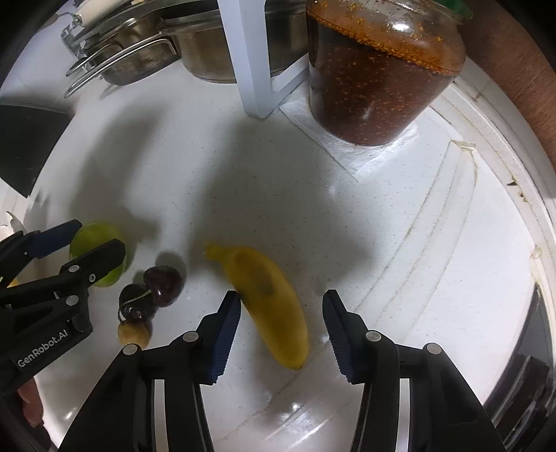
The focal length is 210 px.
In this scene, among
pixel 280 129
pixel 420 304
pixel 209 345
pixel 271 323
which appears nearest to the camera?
pixel 209 345

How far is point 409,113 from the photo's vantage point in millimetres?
104

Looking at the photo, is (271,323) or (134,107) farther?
(134,107)

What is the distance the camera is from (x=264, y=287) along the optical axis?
0.117 meters

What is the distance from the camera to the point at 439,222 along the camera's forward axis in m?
0.145

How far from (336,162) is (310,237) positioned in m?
0.063

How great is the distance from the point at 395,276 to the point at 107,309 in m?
0.240

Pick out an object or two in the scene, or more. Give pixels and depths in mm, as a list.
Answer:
- small brown fruit (134, 332): 115 mm
- yellow banana (268, 296): 115 mm

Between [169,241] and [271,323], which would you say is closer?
[271,323]

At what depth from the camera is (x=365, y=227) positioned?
0.145m

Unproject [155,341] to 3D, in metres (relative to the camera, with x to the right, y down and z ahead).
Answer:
(-0.098, 0.080, 0.131)

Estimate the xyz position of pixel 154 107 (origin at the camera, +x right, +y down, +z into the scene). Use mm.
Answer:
(-140, -145, 174)

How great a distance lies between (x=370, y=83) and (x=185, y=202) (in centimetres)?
15.0

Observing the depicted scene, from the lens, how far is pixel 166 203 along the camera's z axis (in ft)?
0.497

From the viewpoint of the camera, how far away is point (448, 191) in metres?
0.150

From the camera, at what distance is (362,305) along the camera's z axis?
0.445 ft

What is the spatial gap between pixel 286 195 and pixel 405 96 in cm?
10.6

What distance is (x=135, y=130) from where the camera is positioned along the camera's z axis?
0.169 meters
